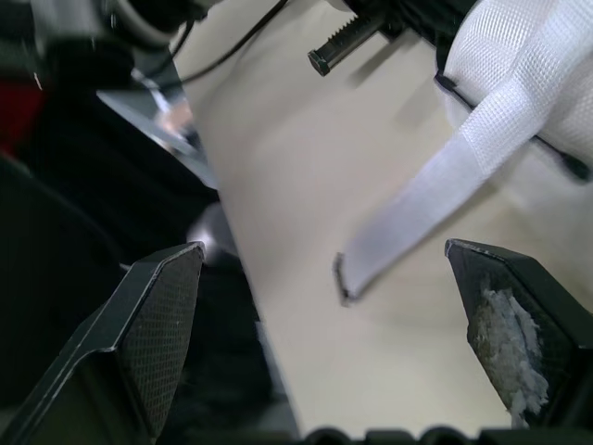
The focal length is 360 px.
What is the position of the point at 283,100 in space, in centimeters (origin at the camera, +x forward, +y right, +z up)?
(26.1, -1.1, 9.0)

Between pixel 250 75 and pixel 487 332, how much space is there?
0.269 metres

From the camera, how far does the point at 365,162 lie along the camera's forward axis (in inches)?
8.04

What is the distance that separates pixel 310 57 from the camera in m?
0.185

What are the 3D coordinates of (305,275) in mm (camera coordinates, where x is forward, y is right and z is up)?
(199, 3, -28)

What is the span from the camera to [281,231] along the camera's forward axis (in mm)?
220

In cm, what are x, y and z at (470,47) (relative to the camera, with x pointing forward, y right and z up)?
(12.7, 6.1, 6.3)

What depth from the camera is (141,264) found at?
8.0 centimetres

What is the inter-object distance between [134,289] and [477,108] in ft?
0.393

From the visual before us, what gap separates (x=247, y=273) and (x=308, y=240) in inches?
1.79

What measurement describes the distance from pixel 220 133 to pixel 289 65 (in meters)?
0.075

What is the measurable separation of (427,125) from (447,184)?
57 millimetres

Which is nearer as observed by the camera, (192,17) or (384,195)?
(384,195)

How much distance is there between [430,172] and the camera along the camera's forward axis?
15.2 cm

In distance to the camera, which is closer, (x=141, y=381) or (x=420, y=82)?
(x=141, y=381)

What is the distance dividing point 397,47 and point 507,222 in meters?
0.130

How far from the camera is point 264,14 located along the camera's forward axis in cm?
31.0

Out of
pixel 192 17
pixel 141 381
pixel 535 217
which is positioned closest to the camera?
pixel 141 381

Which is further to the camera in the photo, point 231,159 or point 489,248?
point 231,159

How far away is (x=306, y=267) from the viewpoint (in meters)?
0.201

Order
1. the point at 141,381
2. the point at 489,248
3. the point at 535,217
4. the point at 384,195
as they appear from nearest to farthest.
the point at 141,381
the point at 489,248
the point at 535,217
the point at 384,195

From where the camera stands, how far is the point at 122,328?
2.43 inches

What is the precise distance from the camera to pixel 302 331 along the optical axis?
0.188 meters
